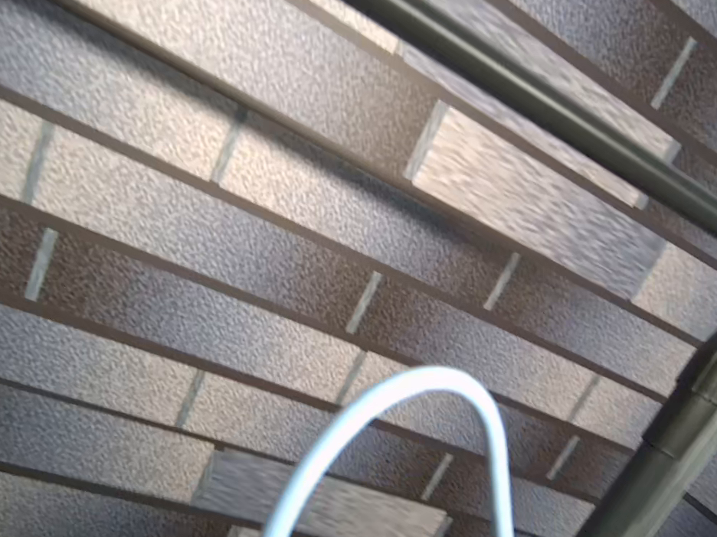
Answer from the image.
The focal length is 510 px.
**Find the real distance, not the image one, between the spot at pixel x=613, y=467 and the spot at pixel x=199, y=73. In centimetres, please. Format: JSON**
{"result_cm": 76}

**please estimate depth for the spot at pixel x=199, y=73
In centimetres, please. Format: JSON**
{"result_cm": 46}

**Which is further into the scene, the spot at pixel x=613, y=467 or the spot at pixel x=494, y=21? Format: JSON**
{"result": "spot at pixel x=613, y=467"}

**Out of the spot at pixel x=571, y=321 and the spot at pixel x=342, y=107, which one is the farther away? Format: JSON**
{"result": "spot at pixel x=571, y=321"}

